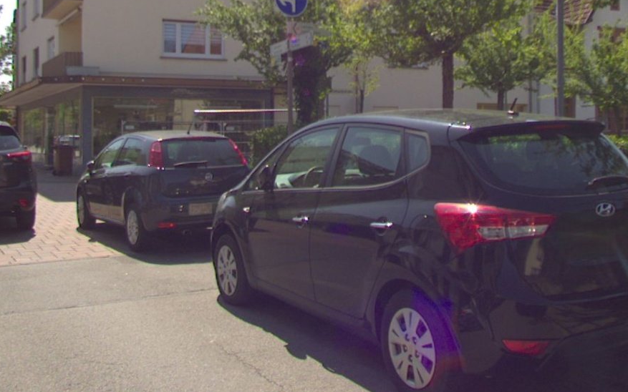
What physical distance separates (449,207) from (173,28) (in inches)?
933

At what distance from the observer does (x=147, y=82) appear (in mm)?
25551

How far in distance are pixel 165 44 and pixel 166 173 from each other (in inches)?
718

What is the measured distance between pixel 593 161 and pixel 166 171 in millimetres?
5699

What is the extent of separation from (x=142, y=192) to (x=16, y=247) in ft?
7.79

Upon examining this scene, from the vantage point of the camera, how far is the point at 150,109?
1148 inches

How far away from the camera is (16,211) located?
999 cm

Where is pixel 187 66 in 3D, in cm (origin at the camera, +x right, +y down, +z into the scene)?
(-468, -465, 2607)

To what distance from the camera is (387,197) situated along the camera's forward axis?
442 cm

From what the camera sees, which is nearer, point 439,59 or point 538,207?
point 538,207

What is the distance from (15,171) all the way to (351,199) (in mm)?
6901

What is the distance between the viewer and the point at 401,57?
935 centimetres

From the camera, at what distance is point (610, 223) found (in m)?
3.83

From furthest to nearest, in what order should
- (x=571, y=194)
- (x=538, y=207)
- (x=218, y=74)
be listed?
1. (x=218, y=74)
2. (x=571, y=194)
3. (x=538, y=207)

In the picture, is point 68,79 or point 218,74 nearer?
point 68,79

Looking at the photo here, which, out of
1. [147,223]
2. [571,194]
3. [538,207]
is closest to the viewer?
[538,207]

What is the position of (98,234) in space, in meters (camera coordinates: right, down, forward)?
(-3.36, 0.57, 11.23)

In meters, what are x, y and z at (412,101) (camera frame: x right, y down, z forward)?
(4.15, -3.89, 29.97)

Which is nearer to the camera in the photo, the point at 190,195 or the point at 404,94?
the point at 190,195

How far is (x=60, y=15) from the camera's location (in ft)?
86.3

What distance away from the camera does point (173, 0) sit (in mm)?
25716

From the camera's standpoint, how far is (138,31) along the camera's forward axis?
996 inches

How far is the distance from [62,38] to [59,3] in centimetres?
410
